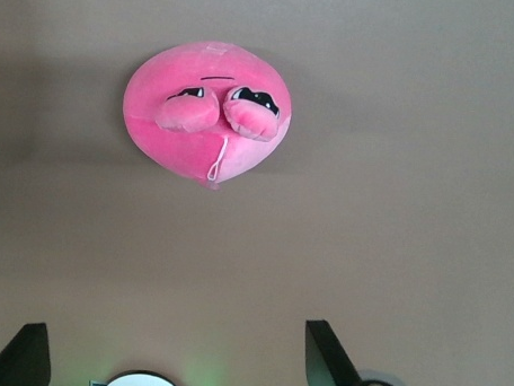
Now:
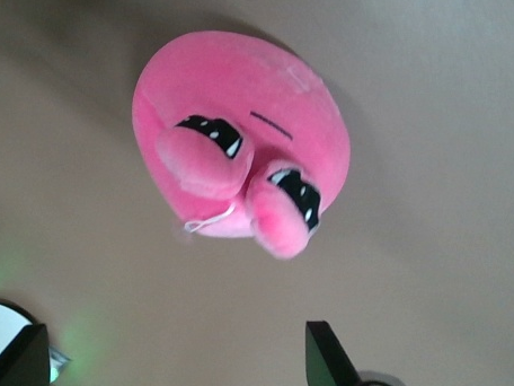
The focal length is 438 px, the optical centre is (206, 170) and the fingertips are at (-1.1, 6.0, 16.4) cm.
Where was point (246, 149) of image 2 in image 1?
[208, 90]
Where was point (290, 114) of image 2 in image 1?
[223, 67]
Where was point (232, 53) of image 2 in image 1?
[169, 58]
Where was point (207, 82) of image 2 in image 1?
[165, 80]
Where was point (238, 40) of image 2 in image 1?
[167, 52]
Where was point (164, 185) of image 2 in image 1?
[178, 164]
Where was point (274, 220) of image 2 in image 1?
[248, 116]
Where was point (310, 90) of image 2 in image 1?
[228, 50]
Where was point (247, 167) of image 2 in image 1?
[215, 100]
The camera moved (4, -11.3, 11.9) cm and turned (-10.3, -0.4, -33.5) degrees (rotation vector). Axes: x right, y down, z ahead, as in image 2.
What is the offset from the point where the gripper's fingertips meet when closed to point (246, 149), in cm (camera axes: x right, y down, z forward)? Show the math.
Match in image 1: (208, 90)
Lens distortion: small
With the camera's turn undone = (208, 90) rotated by (10.3, 0.4, 33.5) degrees = (280, 26)
Shift in y = 26 − 149 = -123 px
Pixels from centre = 26 − 170 = -144 px
Depth = (focal length × move down − pixels from centre × move ahead) ÷ shift = (438 × (-11.3) − (-144) × 11.9) ÷ (-123) = (-4949.4 − (-1713.6)) ÷ (-123) = -3235.8 ÷ (-123) = 26.3 cm
Right of the camera = (x − centre x) × depth ÷ focal length = (246 − 206) × 26.3 ÷ 438 = 2.4 cm
Down from the camera = (y − centre y) × depth ÷ focal length = (149 − 170) × 26.3 ÷ 438 = -1.3 cm
From the fingertips = (right, down, depth) − fingertips = (2.4, -1.3, 26.3) − (-1.1, 6.0, 16.4) = (3.5, -7.3, 9.9) cm
Would closing now pinch that exact spot? no
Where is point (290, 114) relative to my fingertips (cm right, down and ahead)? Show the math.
Match in image 1: (223, 67)
Lens distortion: small
With the camera's turn undone = (223, 67) rotated by (10.3, 0.4, 33.5) degrees = (307, 13)
Shift in y = 13 − 114 = -101 px
Pixels from centre = 13 − 170 = -157 px
Depth = (focal length × move down − pixels from centre × move ahead) ÷ shift = (438 × (-11.3) − (-157) × 11.9) ÷ (-101) = (-4949.4 − (-1868.3)) ÷ (-101) = -3081.1 ÷ (-101) = 30.5 cm
Right of the camera = (x − centre x) × depth ÷ focal length = (290 − 206) × 30.5 ÷ 438 = 5.8 cm
Down from the camera = (y − centre y) × depth ÷ focal length = (114 − 170) × 30.5 ÷ 438 = -3.9 cm
From the fingertips = (right, down, depth) − fingertips = (5.8, -3.9, 30.5) − (-1.1, 6.0, 16.4) = (6.9, -9.9, 14.1) cm
Would closing now pinch that exact spot? no
